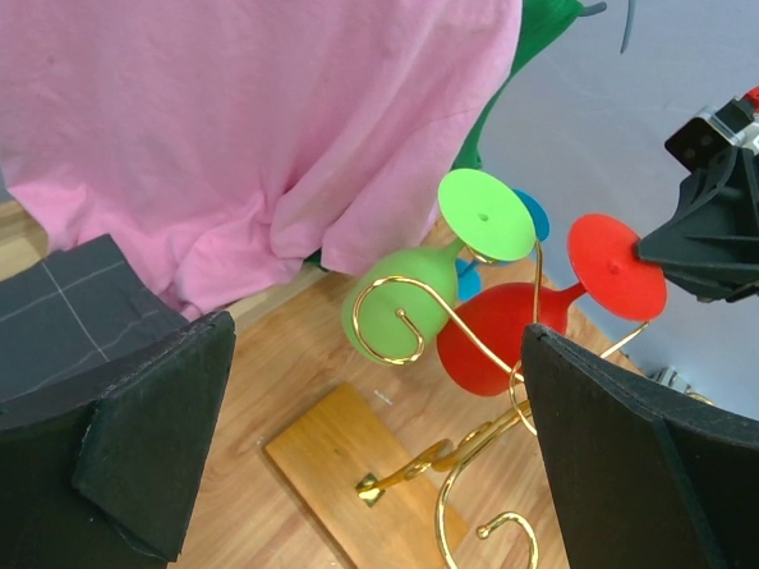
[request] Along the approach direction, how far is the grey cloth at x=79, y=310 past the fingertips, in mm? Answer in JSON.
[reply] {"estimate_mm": 192}
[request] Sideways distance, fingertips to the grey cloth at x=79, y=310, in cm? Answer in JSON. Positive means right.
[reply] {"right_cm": -29.5}
